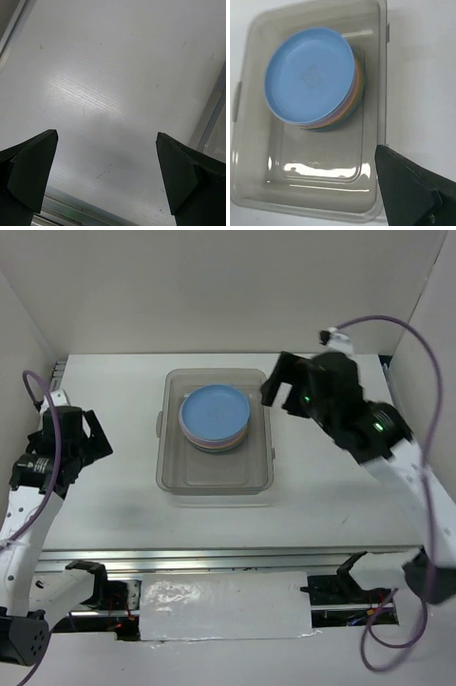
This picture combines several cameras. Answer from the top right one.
The forward distance from the fingertips along the tool axis to the bin at [304, 205] is 12.2 centimeters.
